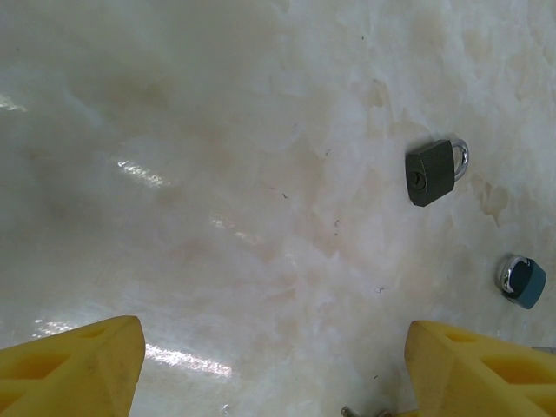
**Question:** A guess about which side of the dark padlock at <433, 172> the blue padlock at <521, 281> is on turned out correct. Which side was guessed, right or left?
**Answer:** right

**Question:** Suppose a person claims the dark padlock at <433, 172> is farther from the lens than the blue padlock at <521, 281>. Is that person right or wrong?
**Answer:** wrong

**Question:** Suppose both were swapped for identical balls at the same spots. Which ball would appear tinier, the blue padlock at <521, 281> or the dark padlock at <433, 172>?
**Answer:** the blue padlock

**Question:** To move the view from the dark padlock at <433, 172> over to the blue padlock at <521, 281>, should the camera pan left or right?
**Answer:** right

